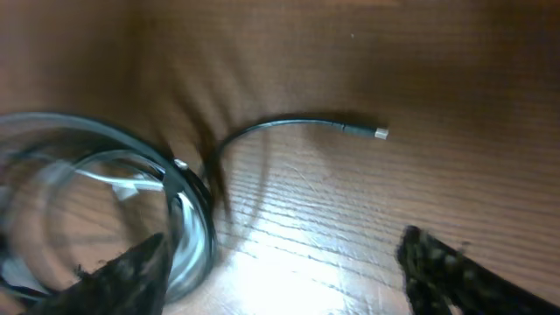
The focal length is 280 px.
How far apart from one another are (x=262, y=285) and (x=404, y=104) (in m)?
0.149

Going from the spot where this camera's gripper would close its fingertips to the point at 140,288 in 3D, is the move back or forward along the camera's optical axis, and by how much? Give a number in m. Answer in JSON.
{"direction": "back", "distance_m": 0.020}

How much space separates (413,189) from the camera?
0.544 ft

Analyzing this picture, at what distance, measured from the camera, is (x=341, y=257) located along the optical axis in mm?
180

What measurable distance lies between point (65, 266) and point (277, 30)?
259mm

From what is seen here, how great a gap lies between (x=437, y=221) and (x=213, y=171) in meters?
0.144

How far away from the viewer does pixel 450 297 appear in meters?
0.063

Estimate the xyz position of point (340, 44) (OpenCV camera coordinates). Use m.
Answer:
(0.038, -0.068, 0.171)

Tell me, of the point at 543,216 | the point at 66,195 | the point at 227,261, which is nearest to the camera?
the point at 543,216

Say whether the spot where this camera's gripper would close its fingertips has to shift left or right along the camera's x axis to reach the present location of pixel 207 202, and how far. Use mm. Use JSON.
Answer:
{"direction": "left", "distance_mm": 49}

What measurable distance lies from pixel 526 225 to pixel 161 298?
0.602ft

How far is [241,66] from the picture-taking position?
18.8 cm

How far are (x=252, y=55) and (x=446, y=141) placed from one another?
0.128 m

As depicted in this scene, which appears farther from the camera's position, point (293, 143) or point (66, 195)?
point (66, 195)

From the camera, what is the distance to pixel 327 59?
17.3 centimetres

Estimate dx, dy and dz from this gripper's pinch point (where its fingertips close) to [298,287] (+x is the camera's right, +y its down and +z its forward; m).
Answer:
(0.014, 0.052, 0.093)

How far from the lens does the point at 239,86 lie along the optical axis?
189mm

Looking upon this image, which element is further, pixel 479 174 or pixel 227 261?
pixel 227 261

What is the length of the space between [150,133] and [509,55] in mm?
228

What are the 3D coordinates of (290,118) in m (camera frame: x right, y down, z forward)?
(0.008, -0.024, 0.182)

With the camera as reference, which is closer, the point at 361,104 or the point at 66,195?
the point at 361,104

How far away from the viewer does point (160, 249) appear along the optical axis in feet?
0.276

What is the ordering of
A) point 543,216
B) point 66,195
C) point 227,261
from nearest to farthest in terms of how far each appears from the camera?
1. point 543,216
2. point 227,261
3. point 66,195

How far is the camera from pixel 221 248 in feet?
0.658

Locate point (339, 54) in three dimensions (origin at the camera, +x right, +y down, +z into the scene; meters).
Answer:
(0.037, -0.062, 0.171)

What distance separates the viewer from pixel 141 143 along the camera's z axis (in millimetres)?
208

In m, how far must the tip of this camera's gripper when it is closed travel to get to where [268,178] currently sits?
0.096
